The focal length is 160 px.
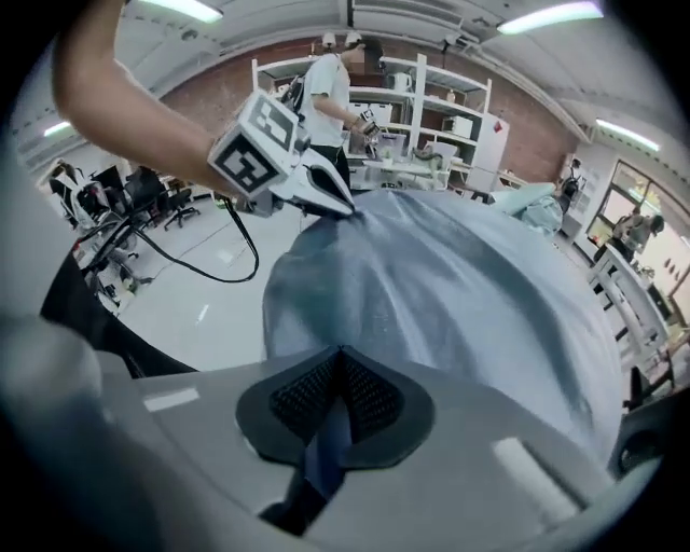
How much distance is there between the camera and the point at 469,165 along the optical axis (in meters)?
1.794

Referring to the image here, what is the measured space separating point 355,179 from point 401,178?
62.9cm

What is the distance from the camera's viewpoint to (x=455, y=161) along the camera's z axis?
1793mm

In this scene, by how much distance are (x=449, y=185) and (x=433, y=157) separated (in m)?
0.449

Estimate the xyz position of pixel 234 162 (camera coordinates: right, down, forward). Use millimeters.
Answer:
(-107, -105, 123)

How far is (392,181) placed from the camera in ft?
6.895

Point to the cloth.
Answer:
(464, 291)

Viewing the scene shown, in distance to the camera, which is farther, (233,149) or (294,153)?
(294,153)

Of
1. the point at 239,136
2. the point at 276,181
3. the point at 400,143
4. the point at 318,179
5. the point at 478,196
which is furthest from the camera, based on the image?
the point at 400,143

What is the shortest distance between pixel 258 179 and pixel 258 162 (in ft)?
0.066

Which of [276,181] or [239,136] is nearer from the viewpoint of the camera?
[239,136]

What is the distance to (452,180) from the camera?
1.956 m

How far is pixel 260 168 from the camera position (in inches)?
5.19

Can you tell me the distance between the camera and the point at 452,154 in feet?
4.760

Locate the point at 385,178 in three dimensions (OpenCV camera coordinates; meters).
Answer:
(0.573, -1.298, 2.093)

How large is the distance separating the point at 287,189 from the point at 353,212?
12.0cm

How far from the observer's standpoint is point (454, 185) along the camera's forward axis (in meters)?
1.784

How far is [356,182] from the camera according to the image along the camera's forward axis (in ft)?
6.924
